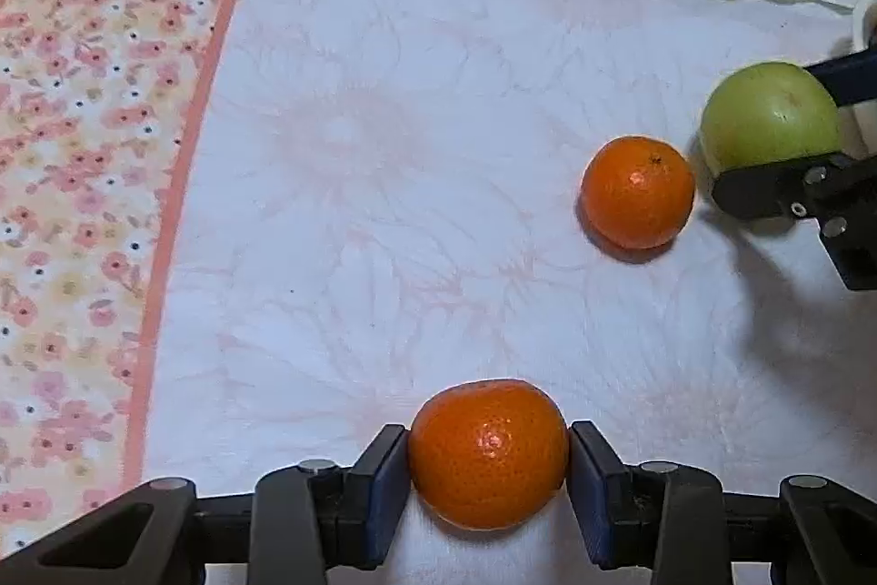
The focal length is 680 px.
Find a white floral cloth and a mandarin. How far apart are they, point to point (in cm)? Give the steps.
White floral cloth: pixel (400, 161), depth ≈ 21.8 cm
Mandarin: pixel (489, 453), depth ≈ 13.6 cm
Offset in the image plane ≈ 8.0 cm
Depth offset = 21.8 − 13.6 = 8.2 cm
Total distance = √(offset in the image plane² + depth offset²) = √(8.0² + 8.2²) = 11.5 cm
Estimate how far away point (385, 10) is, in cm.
24.8
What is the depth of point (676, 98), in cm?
25.9
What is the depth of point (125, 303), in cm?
17.8
